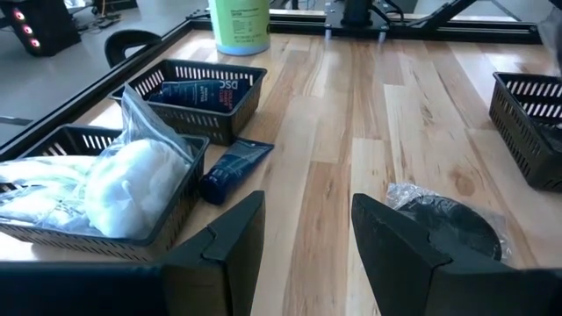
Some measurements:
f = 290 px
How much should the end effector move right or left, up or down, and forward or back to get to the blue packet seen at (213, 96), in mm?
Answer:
Left 96 mm, then up 10 mm, then forward 260 mm
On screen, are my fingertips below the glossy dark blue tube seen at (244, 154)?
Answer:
Yes
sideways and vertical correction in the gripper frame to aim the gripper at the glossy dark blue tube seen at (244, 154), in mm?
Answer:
Left 51 mm, then down 41 mm
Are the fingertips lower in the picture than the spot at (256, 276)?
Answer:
No
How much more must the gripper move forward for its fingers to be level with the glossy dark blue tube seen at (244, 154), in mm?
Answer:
About 185 mm
